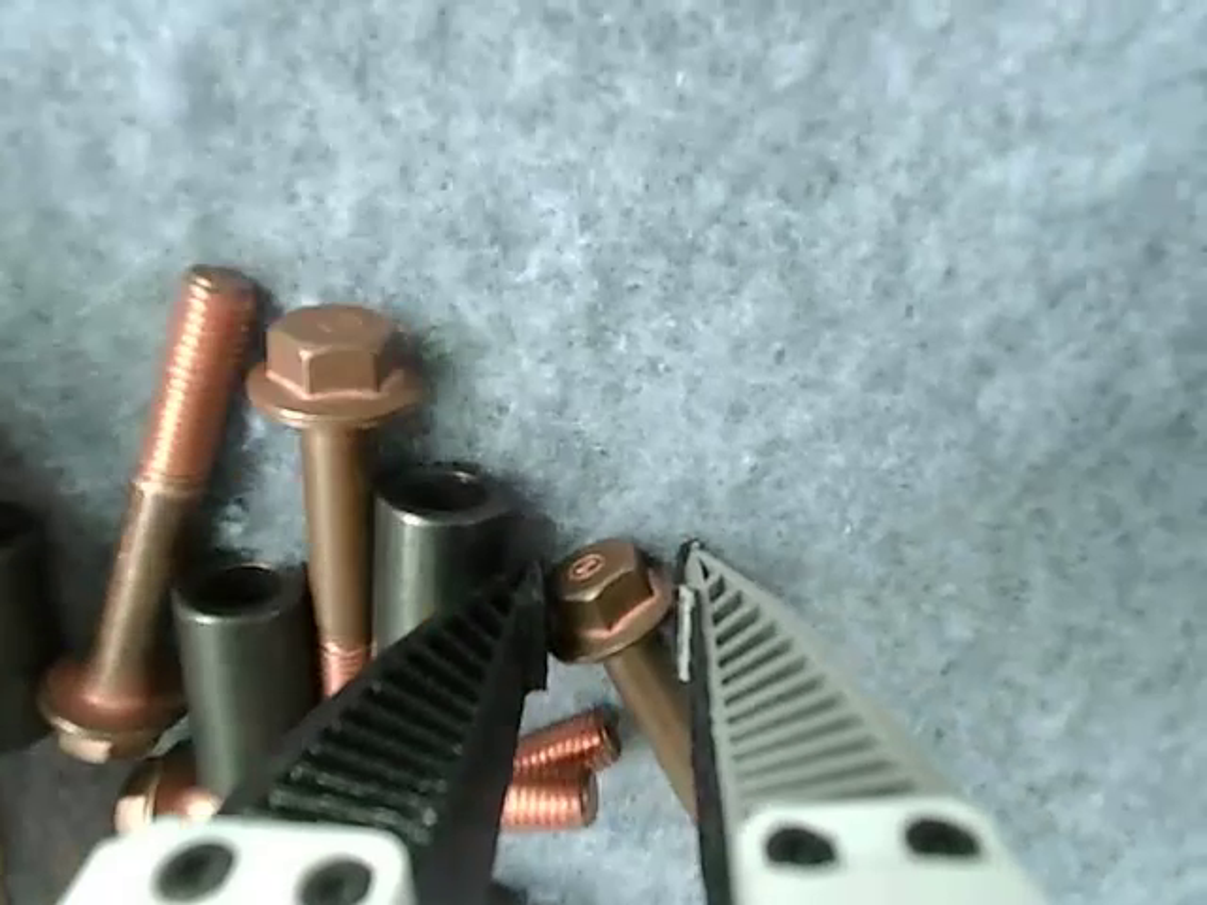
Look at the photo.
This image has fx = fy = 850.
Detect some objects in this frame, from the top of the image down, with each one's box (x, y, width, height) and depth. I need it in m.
- dark metal cylindrical sleeve: [373, 464, 146, 186]; 0.109 m
- dark metal cylindrical sleeve: [0, 502, 58, 248]; 0.121 m
- dark metal cylindrical sleeve: [174, 562, 145, 236]; 0.115 m

